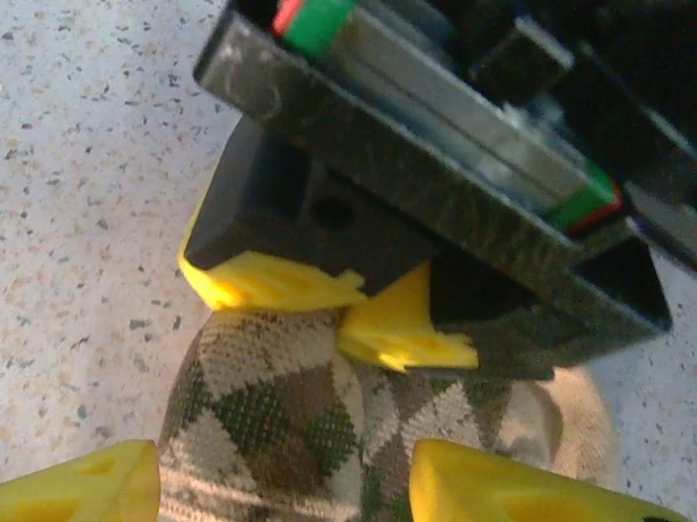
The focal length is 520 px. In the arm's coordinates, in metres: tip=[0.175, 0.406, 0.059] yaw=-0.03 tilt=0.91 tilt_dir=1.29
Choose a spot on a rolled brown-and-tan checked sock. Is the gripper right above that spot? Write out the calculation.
Rolled brown-and-tan checked sock: at (278, 442)
Spot straight below the gripper: (278, 468)
Offset right in the picture: about 0.000 m
Offset up in the picture: about 0.005 m
Picture right, in the arm's axes = (cos(yaw), sin(yaw)) = (cos(-0.03), sin(-0.03)) = (1.000, -0.030)
Picture up, in the arm's axes = (-sin(yaw), cos(yaw)) = (0.030, 1.000)
Move = offset right * picture right + offset up * picture up = 0.000 * (1.000, -0.030) + 0.005 * (0.030, 1.000) = (0.000, 0.005) m
Target = tip + move = (0.175, 0.406) + (0.000, 0.005) = (0.175, 0.411) m
Distance to move = sqrt(0.000^2 + 0.005^2) = 0.005 m
Lined up (within 0.02 m)? 0.005 < 0.02, so yes
